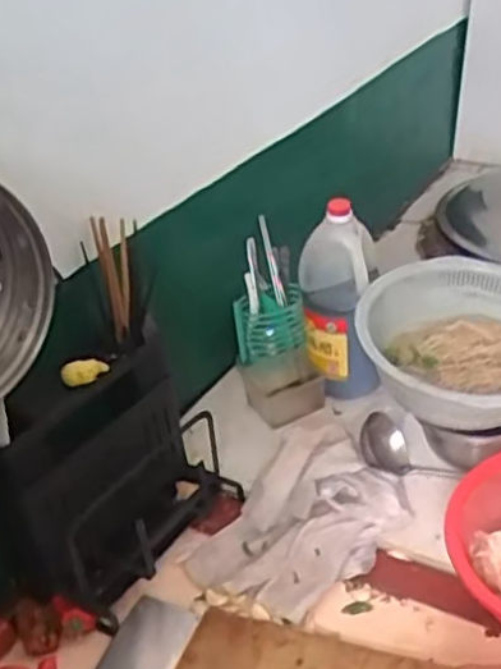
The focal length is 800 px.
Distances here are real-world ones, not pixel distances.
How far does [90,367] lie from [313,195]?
0.699 metres

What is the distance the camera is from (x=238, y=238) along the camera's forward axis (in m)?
1.327

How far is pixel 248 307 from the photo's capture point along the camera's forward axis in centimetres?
127.8

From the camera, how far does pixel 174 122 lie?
49.87 inches

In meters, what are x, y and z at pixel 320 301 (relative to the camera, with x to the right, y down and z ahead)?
(0.098, -0.046, 1.128)

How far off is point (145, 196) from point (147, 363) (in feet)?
1.141

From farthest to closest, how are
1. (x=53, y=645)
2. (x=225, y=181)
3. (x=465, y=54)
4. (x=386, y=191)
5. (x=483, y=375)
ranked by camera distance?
(x=465, y=54)
(x=386, y=191)
(x=225, y=181)
(x=483, y=375)
(x=53, y=645)

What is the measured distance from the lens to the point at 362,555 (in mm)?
944

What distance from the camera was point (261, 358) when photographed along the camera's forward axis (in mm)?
1265

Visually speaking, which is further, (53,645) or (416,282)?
(416,282)

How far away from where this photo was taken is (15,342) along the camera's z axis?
2.795 feet

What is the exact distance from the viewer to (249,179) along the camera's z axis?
4.260 feet

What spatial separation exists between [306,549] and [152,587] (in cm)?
18.8

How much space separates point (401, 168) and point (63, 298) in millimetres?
1086

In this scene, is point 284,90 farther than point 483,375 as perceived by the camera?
Yes

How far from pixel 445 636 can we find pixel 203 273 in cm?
67.1

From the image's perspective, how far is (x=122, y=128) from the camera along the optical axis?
45.26 inches

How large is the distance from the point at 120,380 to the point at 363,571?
365 mm

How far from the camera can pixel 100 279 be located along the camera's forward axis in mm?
1000

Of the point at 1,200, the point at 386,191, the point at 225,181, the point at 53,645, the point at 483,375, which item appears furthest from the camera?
the point at 386,191

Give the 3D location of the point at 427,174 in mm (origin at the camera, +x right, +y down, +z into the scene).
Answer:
(423, -379, 1925)

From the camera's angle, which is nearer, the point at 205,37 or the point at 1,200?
the point at 1,200

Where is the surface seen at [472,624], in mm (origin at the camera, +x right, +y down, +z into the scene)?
(246, 322, 851)
